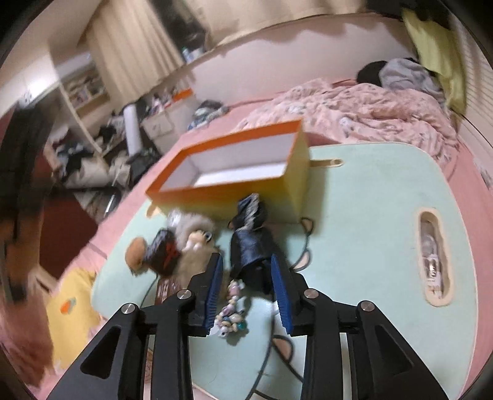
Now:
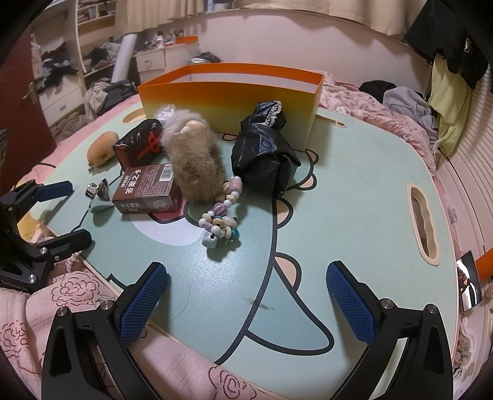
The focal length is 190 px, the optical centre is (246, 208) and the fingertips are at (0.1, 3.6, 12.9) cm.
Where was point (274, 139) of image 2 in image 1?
[254, 246]
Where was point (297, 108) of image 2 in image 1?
[274, 192]
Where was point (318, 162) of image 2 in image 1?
[314, 231]
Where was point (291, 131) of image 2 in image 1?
[278, 212]
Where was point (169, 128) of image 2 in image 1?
[179, 237]
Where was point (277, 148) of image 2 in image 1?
[257, 257]
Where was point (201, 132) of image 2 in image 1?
[201, 244]
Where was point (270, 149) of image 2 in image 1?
[251, 259]
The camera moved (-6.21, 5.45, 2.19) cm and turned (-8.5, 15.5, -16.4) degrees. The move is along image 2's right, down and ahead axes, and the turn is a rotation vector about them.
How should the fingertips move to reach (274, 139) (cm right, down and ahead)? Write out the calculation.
Same point in image 1: (254, 246)
Lens distortion: small
With the camera's turn undone = (254, 246) rotated by (8.5, -15.5, 16.4) degrees = (195, 212)
Shift in x = 195 − 274 = -79 px
Pixels from centre = 195 − 246 = -51 px
Depth = (focal length × move right − pixels from centre × move ahead) / shift = (190 × (-6.21) − (-51) × 2.19) / (-79) = (-1179.9 − (-111.69)) / (-79) = -1068.21 / (-79) = 13.5 cm
Right of the camera ≈ 2.1 cm
Down from the camera ≈ -5.2 cm
Offset = (right, down, depth) − fingertips = (2.1, -5.2, 13.5) − (0.1, 3.6, 12.9) = (2.0, -8.8, 0.6) cm
Between the fingers? no
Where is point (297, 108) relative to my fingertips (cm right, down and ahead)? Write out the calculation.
Same point in image 1: (274, 192)
Lens distortion: too large to triangulate
Estimated depth ≈ 15.6 cm
Right of the camera ≈ 4.8 cm
Down from the camera ≈ -9.5 cm
Offset = (right, down, depth) − fingertips = (4.8, -9.5, 15.6) − (0.1, 3.6, 12.9) = (4.7, -13.1, 2.7) cm
Between the fingers? no
